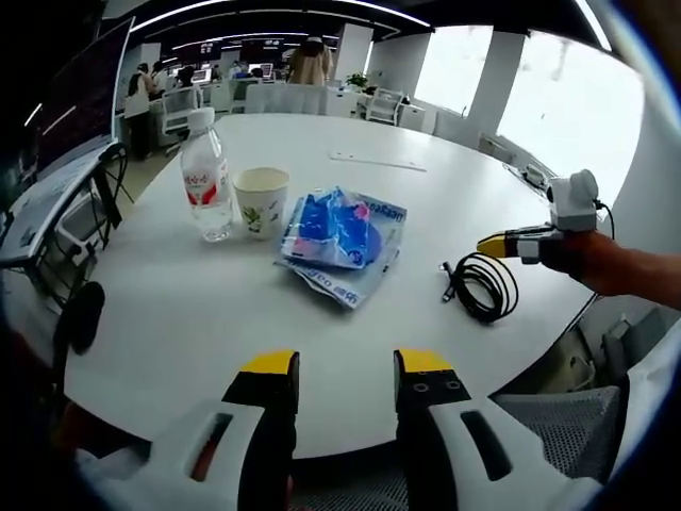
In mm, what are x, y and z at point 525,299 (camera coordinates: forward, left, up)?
(303, -317, -80)

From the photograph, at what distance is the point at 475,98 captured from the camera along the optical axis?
2.269 m

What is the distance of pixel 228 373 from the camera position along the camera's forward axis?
0.543 feet

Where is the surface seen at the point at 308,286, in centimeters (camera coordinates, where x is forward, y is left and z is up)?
(25.4, 4.5, -3.7)

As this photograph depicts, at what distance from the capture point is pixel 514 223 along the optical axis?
519 mm

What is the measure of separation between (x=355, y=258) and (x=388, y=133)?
833 mm

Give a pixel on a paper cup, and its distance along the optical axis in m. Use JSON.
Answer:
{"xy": [261, 202], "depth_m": 0.247}

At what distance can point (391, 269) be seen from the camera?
297 mm

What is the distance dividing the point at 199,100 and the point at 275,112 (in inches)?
82.64

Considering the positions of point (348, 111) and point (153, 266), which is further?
point (348, 111)

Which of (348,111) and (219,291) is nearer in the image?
(219,291)

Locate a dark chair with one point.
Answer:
(80, 319)

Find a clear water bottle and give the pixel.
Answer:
[205,176]

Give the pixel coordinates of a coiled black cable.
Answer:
[481, 287]

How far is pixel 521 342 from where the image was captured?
239 mm

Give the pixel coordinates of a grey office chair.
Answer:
[553, 415]

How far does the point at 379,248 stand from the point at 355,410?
0.211 meters

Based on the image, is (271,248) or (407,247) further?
(407,247)

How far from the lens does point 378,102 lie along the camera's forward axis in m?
2.875

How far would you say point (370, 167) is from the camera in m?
0.536

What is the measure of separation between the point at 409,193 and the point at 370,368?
388 millimetres

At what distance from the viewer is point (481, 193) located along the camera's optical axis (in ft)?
1.992

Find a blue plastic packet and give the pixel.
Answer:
(341, 240)
